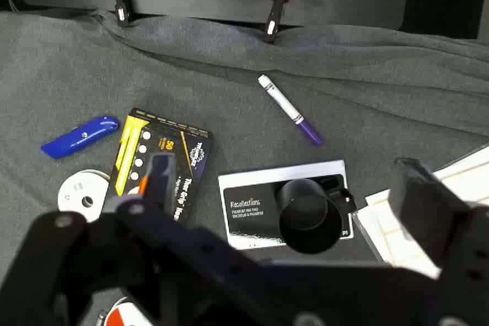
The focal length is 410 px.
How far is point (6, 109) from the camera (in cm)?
69.9
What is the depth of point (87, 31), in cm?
66.5
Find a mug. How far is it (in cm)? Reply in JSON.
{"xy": [308, 212], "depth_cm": 60.3}
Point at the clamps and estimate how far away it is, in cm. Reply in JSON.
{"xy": [276, 11], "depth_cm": 60.6}
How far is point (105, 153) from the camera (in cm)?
68.2
